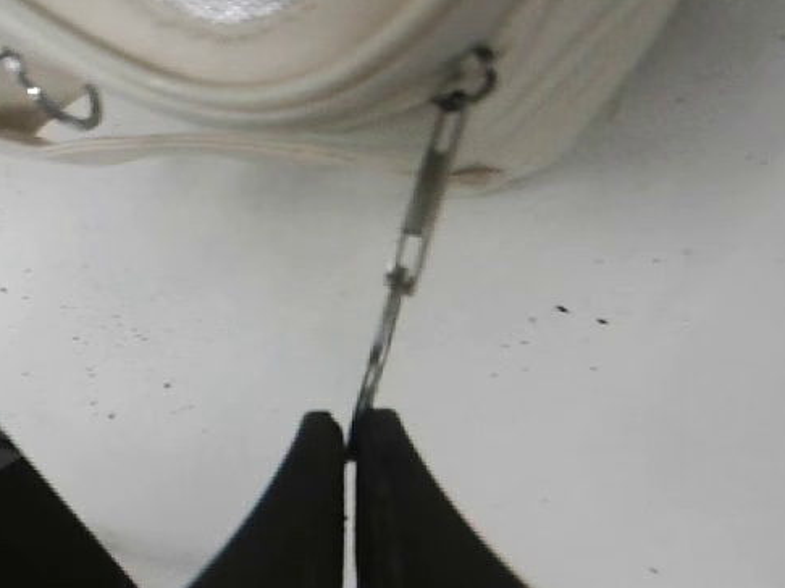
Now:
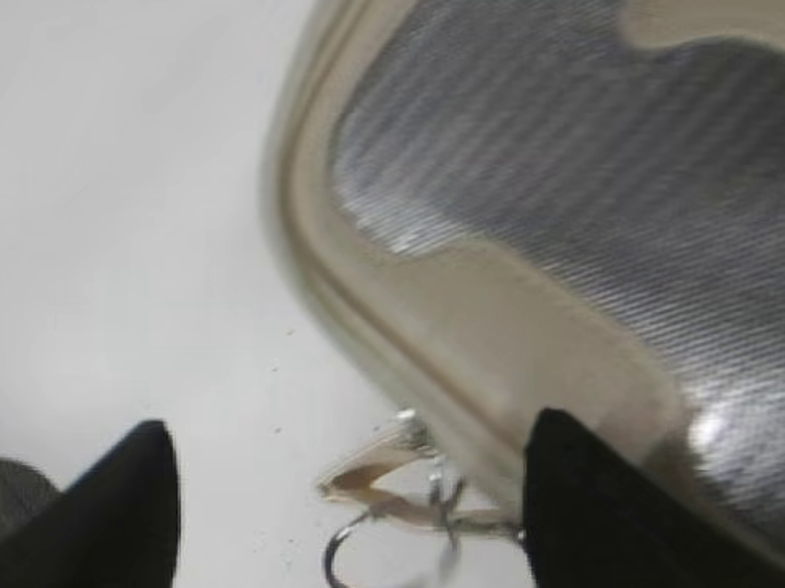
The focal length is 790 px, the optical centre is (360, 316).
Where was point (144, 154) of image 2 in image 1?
out of view
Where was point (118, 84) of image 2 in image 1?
out of view
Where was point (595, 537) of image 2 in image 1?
on the gripper
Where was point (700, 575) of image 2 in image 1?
on the gripper
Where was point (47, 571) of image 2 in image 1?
on the gripper
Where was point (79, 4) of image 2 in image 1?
out of view
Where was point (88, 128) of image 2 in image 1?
out of view
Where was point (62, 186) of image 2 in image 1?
out of view
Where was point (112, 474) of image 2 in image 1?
on the gripper
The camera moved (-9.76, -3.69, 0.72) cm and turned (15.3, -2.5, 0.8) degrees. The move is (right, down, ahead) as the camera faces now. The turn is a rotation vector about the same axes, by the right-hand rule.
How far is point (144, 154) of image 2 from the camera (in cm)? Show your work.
Same point in image 1: out of view, so can't triangulate
Depth by eye ≈ 31.3 cm
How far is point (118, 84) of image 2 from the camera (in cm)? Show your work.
Same point in image 1: out of view, so can't triangulate
Depth by eye ≈ 32.7 cm
